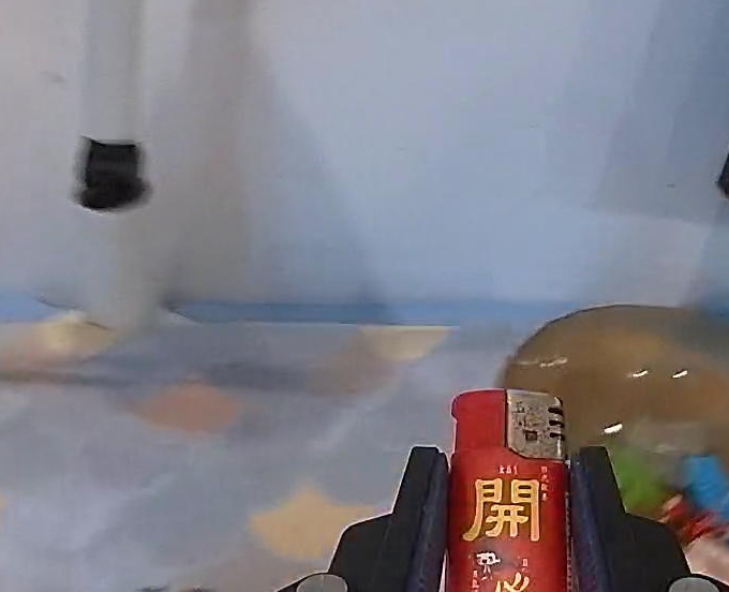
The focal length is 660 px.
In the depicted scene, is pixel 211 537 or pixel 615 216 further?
pixel 615 216

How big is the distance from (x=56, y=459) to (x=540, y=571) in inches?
10.81

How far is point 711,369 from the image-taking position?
365 mm

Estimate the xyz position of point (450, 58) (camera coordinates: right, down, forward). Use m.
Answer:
(0.048, -0.143, 0.377)

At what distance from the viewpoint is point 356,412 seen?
37.2cm

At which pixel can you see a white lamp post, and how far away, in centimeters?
(127, 32), 26.9 centimeters

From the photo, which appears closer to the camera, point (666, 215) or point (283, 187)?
point (283, 187)

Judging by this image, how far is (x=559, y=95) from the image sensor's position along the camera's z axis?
1.306 feet

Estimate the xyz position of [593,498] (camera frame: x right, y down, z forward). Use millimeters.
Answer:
(36, 33, 97)

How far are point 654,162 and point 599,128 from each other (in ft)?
0.187

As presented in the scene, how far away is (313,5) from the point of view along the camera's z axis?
0.348m

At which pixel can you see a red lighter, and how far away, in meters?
[509,545], 0.105 meters

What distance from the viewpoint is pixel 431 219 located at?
17.33 inches

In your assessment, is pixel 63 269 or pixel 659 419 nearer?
pixel 659 419

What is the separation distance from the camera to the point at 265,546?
0.298m

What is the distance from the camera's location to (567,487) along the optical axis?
11.3cm

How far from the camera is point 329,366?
379 mm

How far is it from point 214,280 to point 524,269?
8.77 inches

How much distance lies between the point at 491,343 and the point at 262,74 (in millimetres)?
222
